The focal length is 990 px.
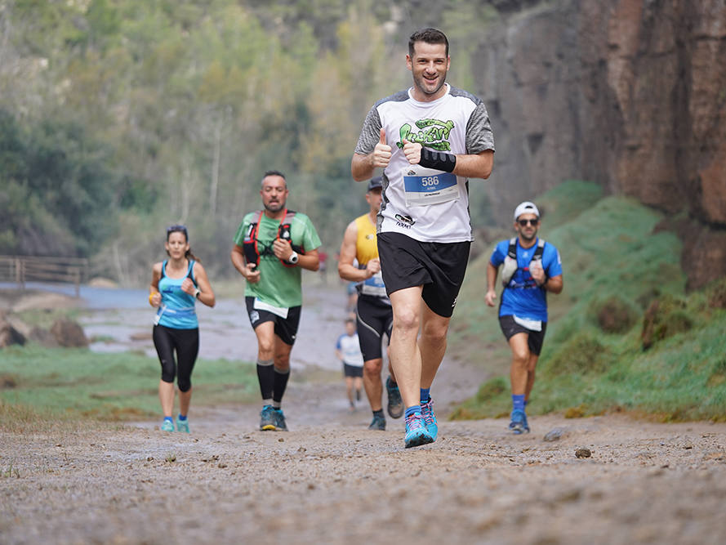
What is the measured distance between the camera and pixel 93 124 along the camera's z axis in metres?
35.0

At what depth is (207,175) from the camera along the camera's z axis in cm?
4492

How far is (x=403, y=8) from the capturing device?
56.5 m

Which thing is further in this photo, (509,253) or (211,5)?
(211,5)

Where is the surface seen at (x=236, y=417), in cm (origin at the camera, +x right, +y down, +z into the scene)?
(-190, 218, 1482)

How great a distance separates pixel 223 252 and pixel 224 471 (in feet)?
124

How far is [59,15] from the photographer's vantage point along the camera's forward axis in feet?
122

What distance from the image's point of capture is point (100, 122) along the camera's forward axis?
3603cm

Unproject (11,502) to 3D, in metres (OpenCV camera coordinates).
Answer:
(-1.52, 0.99, 4.29)

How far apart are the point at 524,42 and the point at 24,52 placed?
16.4 metres

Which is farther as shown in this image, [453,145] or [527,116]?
[527,116]

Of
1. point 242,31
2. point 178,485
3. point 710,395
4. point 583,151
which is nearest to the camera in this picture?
point 178,485

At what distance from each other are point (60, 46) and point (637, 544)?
37203 millimetres

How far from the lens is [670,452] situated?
19.9ft

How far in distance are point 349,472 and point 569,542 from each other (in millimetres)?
2058

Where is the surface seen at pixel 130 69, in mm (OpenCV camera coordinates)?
(-9939, -8685, 42281)

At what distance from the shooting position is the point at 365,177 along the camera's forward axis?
6184 millimetres

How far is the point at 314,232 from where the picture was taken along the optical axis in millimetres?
9323

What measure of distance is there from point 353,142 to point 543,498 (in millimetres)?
46511

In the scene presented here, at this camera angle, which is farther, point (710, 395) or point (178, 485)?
point (710, 395)

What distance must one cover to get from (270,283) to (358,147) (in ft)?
10.6

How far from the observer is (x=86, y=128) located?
33622mm

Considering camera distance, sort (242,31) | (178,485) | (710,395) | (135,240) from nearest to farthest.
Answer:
(178,485) < (710,395) < (135,240) < (242,31)
